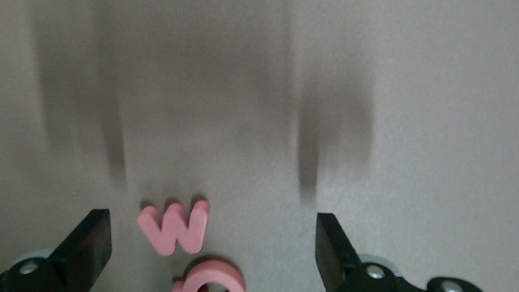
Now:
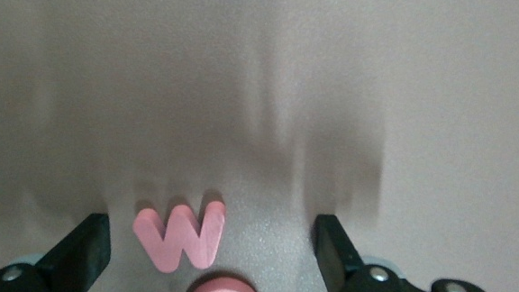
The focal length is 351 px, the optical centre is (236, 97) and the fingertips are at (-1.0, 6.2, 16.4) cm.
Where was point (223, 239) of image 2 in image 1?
[210, 230]
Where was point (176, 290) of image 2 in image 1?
[177, 268]
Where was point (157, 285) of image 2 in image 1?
[161, 264]
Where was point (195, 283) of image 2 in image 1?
[190, 263]
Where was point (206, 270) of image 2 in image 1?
[198, 254]
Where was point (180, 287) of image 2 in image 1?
[180, 266]
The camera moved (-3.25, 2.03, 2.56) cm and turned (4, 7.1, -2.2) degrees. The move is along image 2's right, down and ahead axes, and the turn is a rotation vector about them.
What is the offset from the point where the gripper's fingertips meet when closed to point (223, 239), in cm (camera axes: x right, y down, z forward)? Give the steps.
Same point in image 1: (210, 230)
Lens distortion: small
Corrected for the turn = (210, 230) rotated by (-4, -7.1, 2.2) degrees = (158, 260)
Disparity in x = 158 - 223 = -65 px
Pixels from centre = 158 - 236 = -78 px
Depth = (focal length · move right - pixels from centre · move ahead) / disparity = (351 · (-3.25) - (-78) · 2.56) / (-65) = (-1140.75 - (-199.68)) / (-65) = -941.07 / (-65) = 14.5 cm
Right of the camera = (x - centre x) · depth / focal length = (223 - 236) · 14.5 / 351 = -0.5 cm
Down from the camera = (y - centre y) · depth / focal length = (239 - 97) · 14.5 / 351 = 5.9 cm
Offset = (right, down, depth) - fingertips = (-0.5, 5.9, 14.5) - (-1.0, 6.2, 16.4) = (0.5, -0.3, -1.9) cm
Between the fingers? yes
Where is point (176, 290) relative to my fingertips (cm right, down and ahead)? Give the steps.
Same point in image 1: (177, 268)
Lens distortion: small
Corrected for the turn = (177, 268) rotated by (-4, -7.1, 2.2) degrees = (120, 302)
Disparity in x = 120 - 176 = -56 px
Pixels from centre = 120 - 236 = -116 px
Depth = (focal length · move right - pixels from centre · move ahead) / disparity = (351 · (-3.25) - (-116) · 2.56) / (-56) = (-1140.75 - (-296.96)) / (-56) = -843.79 / (-56) = 15.1 cm
Right of the camera = (x - centre x) · depth / focal length = (176 - 236) · 15.1 / 351 = -2.6 cm
Down from the camera = (y - centre y) · depth / focal length = (290 - 97) · 15.1 / 351 = 8.3 cm
Offset = (right, down, depth) - fingertips = (-2.6, 8.3, 15.1) - (-1.0, 6.2, 16.4) = (-1.6, 2.1, -1.3) cm
Between the fingers? no
